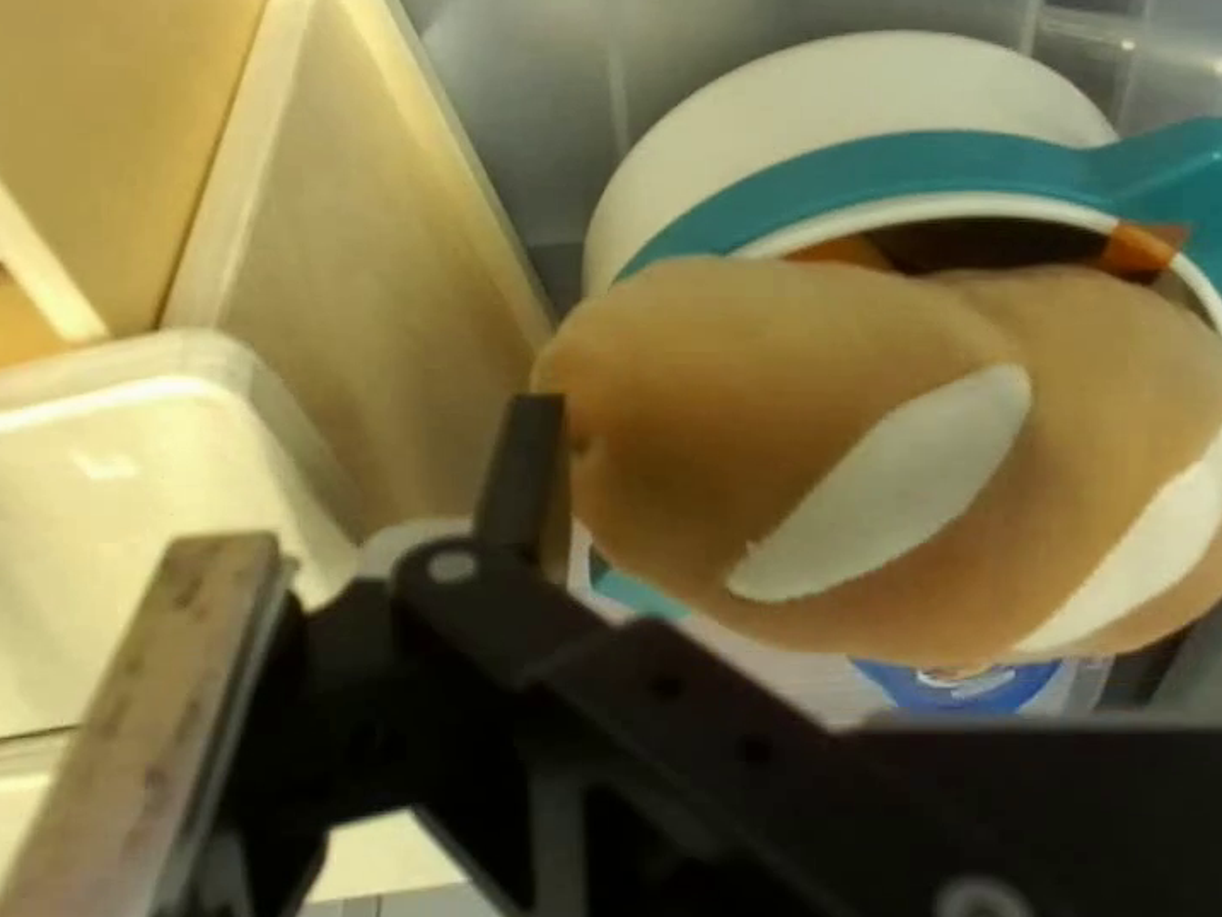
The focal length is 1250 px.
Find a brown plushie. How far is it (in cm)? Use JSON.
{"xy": [907, 467], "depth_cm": 16.8}
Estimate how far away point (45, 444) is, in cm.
14.7
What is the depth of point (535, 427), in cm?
14.5
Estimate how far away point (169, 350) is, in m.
0.147
